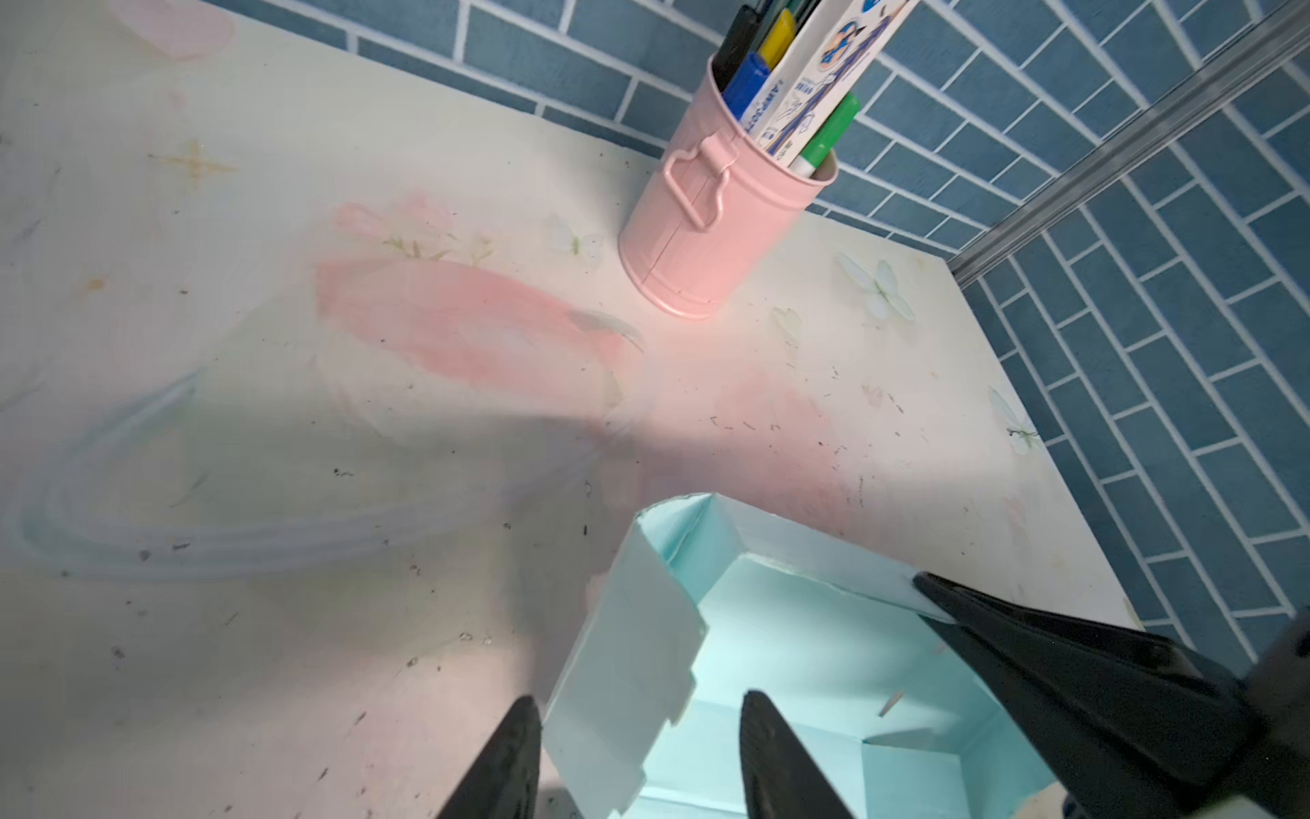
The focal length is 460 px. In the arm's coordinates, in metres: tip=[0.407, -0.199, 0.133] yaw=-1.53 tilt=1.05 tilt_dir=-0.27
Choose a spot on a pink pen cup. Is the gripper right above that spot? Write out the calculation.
Pink pen cup: pixel (720, 203)
Going straight down, the gripper lands at: (493, 721)
Error right in the image ~ 0.074 m
Error up in the image ~ 0.241 m
Image right, in the arm's axes = (cos(yaw), sin(yaw)) = (cos(-1.53), sin(-1.53)) = (0.041, -0.999)
Image up, in the arm's axes = (-sin(yaw), cos(yaw)) = (0.999, 0.041)
Move = error right * image right + error up * image up = 0.074 * (0.041, -0.999) + 0.241 * (0.999, 0.041) = (0.244, -0.064) m
Target = tip + move = (0.407, -0.199) + (0.244, -0.064) = (0.651, -0.263) m
Length of the move = sqrt(0.244**2 + (-0.064)**2) = 0.252 m
Lined up (within 0.02 m)? 0.252 >= 0.02, so no
